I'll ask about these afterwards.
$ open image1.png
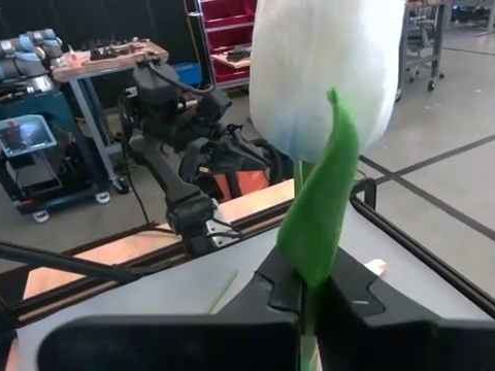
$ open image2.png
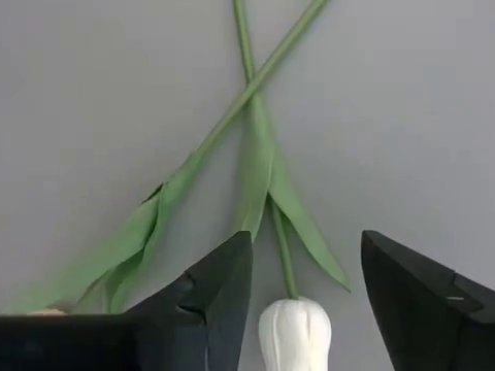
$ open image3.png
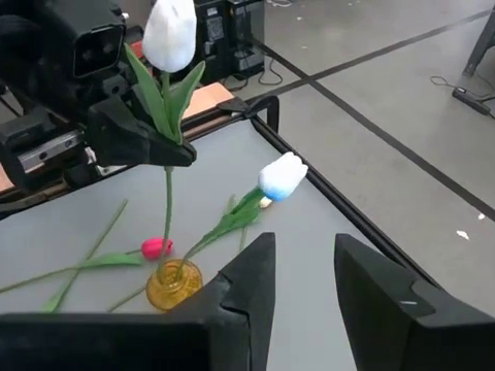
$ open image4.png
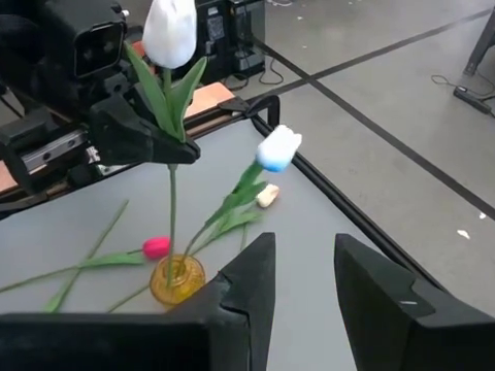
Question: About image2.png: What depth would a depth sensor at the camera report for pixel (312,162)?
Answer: 15.7 cm.

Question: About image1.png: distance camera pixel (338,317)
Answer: 6.8 cm.

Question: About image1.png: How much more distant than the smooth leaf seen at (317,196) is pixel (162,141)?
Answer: 48.3 cm.

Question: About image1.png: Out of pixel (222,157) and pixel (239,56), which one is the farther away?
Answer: Pixel (239,56).

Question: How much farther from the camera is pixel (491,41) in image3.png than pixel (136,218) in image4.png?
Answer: 162.4 cm.

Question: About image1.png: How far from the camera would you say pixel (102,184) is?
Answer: 273.0 cm.

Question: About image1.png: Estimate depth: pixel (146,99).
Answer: 49.4 cm.

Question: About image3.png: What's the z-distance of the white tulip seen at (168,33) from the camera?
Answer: 20.2 cm.

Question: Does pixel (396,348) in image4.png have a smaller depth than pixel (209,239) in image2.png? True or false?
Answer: True.

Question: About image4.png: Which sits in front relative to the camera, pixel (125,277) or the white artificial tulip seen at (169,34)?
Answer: The white artificial tulip seen at (169,34).

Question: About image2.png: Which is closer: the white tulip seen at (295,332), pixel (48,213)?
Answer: The white tulip seen at (295,332).

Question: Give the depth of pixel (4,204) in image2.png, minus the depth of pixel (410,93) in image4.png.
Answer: -206.3 cm.

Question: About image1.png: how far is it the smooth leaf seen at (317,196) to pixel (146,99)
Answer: 46.6 cm.

